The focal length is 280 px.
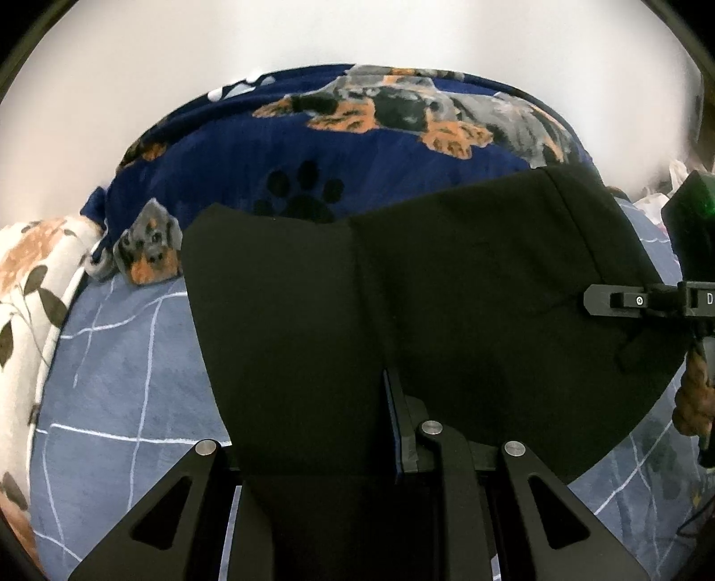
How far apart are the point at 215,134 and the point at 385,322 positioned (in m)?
0.240

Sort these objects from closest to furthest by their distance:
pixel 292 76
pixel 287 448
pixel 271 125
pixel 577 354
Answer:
pixel 287 448
pixel 577 354
pixel 271 125
pixel 292 76

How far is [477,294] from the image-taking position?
0.398ft

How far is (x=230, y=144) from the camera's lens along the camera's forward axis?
19.7 cm

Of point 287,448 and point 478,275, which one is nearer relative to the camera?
point 287,448

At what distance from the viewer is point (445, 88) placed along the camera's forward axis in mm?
251

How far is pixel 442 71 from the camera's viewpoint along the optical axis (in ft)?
0.848

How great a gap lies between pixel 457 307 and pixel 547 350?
51mm

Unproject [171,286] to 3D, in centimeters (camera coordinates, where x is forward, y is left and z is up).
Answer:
(21.2, 17.1, 1.2)

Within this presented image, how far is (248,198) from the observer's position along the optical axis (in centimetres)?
20.7

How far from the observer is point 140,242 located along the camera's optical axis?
8.03 inches

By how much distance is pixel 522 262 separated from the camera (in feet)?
0.404

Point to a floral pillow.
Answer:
[31,276]

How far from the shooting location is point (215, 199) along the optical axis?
20.2 cm

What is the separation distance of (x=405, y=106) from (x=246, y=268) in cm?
22.4

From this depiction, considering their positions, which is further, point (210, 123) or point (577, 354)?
point (210, 123)

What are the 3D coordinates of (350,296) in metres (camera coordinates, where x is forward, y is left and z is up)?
(0.122, 0.003, 0.001)
